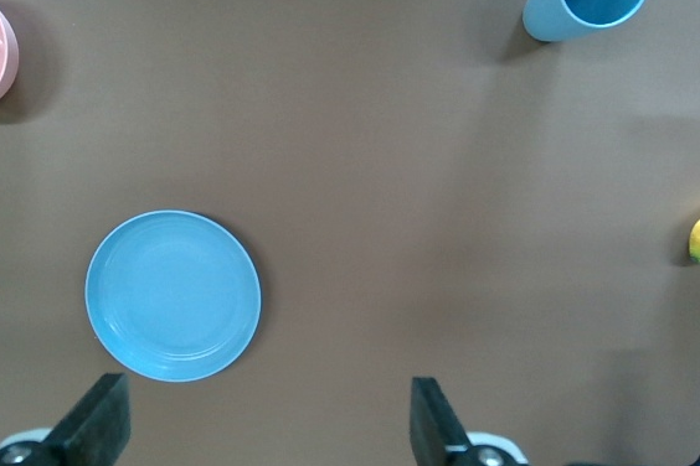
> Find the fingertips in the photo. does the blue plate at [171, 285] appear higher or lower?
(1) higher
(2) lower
1
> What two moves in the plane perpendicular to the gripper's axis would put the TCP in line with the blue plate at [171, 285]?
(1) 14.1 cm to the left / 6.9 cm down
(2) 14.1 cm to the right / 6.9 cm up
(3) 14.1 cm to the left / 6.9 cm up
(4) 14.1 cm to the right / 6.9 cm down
1
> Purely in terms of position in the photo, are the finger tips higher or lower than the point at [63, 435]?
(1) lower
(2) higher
2
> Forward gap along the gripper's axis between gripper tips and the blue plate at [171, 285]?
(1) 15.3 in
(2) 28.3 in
1
